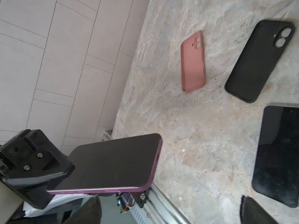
Prompt: Up-down offset from the TCP line to the black case located at column 259, row 59, per the wrist camera? No need to be exact.
Response: Up 2 cm

Prompt: Please report the left/right offset of the black case located at column 259, row 59 from the gripper. No need to be exact.
Response: Right 19 cm

Prompt: In gripper-forward terms, how far away is the pink case located at column 192, row 62 from the tips? No need to be exact.
Response: 41 cm

Prompt: How far ahead of the fingertips is the raised phone located at column 111, row 164, measured along the gripper's pointing direction? No need to be exact.
Response: 9 cm

Prompt: In the left-right direction, how far is the pale-rimmed phone located at column 281, row 154 from the fingers? No need to be exact.
Response: Right 19 cm

Prompt: 10 cm forward along the gripper axis — would that still leave it short of the pale-rimmed phone located at column 281, row 154?
Response: Yes

Prompt: What's the approach-axis offset to the black case located at column 259, row 59 from the fingertips? No need to be exact.
Response: 28 cm

Prompt: I need to center on the pink case located at column 192, row 62. Shift left or right?
Response: Right

